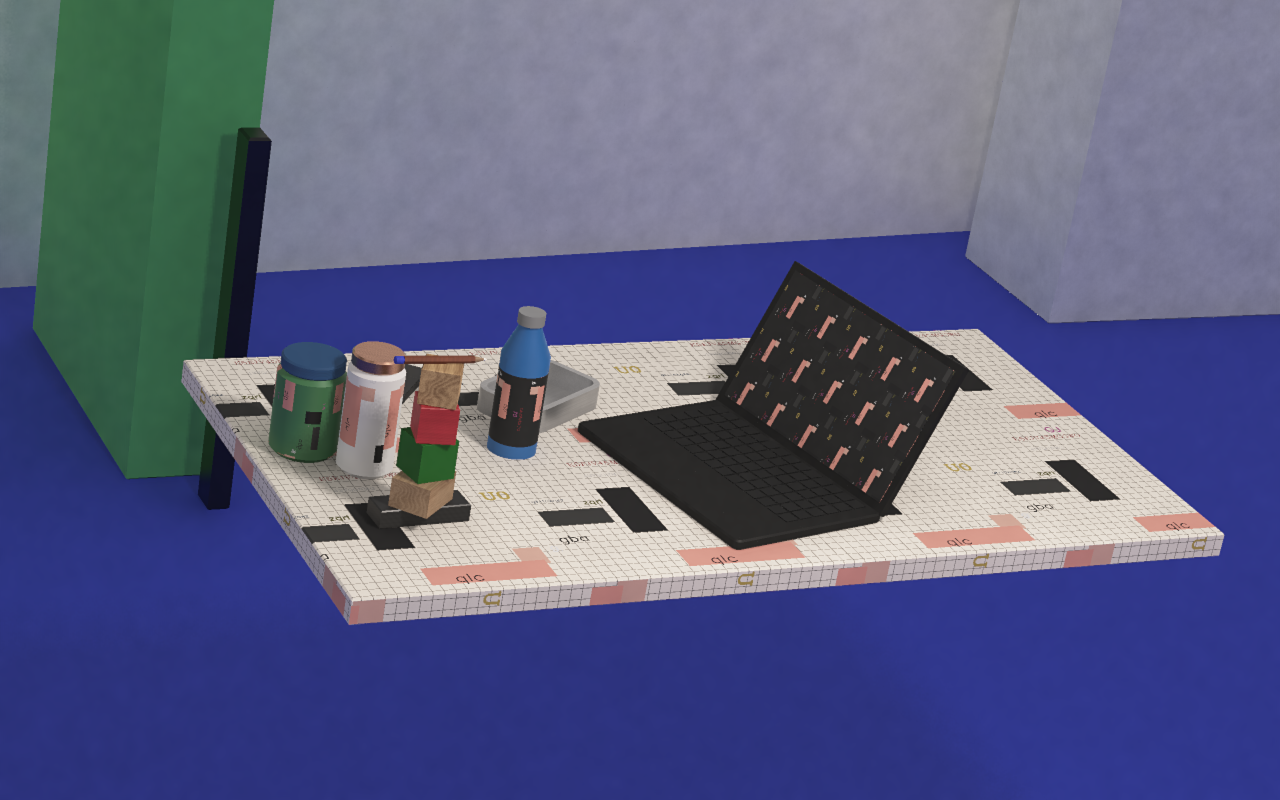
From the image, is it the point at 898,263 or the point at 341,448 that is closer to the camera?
the point at 341,448

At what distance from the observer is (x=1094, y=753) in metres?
4.82

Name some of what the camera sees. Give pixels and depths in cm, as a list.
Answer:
- block (419, 495): 320.7 cm
- bottle (520, 388): 338.5 cm

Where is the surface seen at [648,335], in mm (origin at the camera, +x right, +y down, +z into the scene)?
(16, -124, 6028)

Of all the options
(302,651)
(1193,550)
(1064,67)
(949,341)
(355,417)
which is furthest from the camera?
(1064,67)

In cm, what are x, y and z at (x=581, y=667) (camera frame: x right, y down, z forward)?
(-9.0, 41.0, 480.7)

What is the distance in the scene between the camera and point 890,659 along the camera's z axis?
16.365 feet

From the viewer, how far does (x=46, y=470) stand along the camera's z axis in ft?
16.81

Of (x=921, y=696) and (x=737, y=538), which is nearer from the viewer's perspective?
(x=737, y=538)

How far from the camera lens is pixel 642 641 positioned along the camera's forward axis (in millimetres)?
4913

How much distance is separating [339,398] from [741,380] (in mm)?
522

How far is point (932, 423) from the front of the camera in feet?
11.16

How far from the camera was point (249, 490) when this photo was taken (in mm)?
5172

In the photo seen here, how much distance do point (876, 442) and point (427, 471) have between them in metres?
0.53

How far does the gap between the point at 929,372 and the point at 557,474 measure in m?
0.42

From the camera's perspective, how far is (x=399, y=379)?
3.28m

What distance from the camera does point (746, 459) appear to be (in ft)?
11.43

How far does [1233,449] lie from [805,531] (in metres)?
2.79
